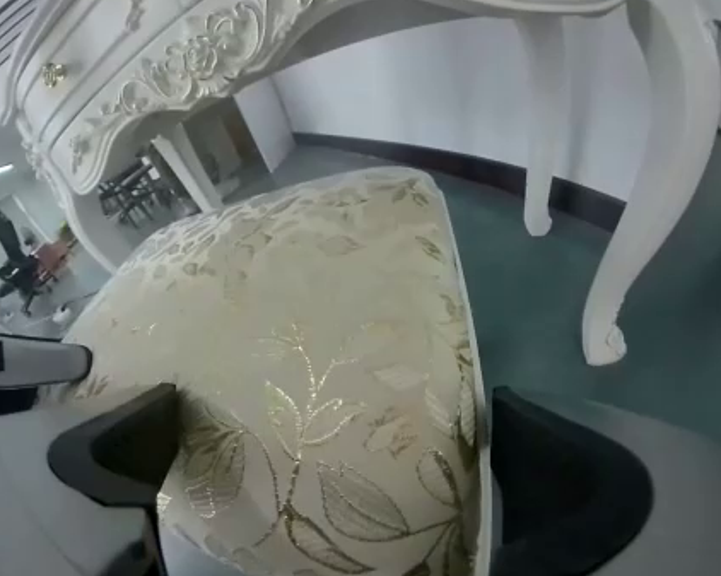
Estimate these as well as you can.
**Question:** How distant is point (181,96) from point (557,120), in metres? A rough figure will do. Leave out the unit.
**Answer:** 0.67

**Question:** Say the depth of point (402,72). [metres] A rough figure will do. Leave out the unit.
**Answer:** 0.83

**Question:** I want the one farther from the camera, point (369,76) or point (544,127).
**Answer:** point (369,76)

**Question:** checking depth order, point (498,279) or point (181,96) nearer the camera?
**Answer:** point (181,96)

